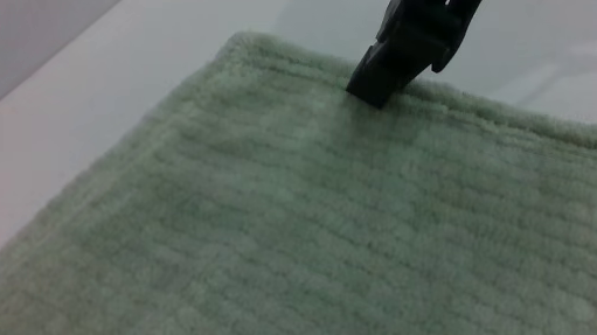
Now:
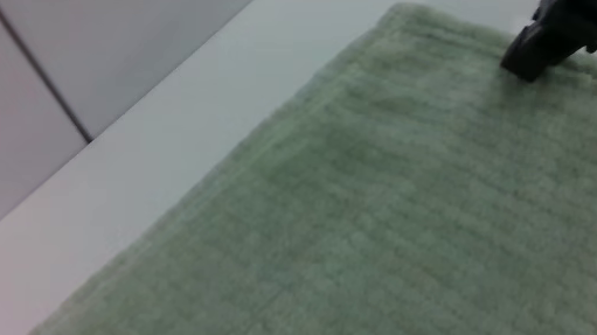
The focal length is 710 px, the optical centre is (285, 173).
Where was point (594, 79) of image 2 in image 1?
[450, 110]
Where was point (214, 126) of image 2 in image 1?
[21, 183]
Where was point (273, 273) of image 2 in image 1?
out of view
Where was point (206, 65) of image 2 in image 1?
[17, 111]
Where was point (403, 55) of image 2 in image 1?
[244, 90]
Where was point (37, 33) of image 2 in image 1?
out of view
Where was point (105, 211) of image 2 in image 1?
out of view
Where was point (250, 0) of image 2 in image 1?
[74, 35]
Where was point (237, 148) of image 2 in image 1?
[46, 209]
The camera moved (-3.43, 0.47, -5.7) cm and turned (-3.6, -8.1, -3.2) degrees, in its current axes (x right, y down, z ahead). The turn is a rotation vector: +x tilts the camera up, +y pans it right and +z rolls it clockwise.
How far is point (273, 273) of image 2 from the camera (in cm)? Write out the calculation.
Same point in image 1: out of view, so can't triangulate
Estimated depth ≈ 32.6 cm
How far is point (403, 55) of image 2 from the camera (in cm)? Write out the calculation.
Same point in image 1: (244, 90)
Lens distortion: small
Without the rotation = (244, 90) rotated by (3.6, 8.1, 3.2) degrees = (351, 45)
Parallax in x = 351 - 403 = -52 px
Pixels from centre = 351 - 285 = 66 px
Depth = (focal length * move right - pixels from centre * move ahead) / parallax = (710 * (-3.43) - 66 * (-5.7)) / (-52) = (-2435.3 - (-376.2)) / (-52) = -2059.1 / (-52) = 39.6 cm
